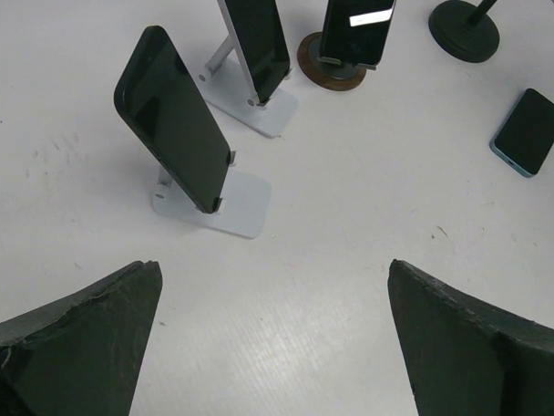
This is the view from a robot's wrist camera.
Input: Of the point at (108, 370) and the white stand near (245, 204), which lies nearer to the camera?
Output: Of the two, the point at (108, 370) and the white stand near (245, 204), the one nearest the camera is the point at (108, 370).
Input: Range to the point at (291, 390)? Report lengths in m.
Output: The point at (291, 390) sits 0.34 meters from the camera.
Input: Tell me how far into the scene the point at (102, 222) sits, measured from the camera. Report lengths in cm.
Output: In camera coordinates, the point at (102, 222) has a depth of 36 centimeters.
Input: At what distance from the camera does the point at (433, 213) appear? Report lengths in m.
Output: The depth of the point at (433, 213) is 0.45 meters.
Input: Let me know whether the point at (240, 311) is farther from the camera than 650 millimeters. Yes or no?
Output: no
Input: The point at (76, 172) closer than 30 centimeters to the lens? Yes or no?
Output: no
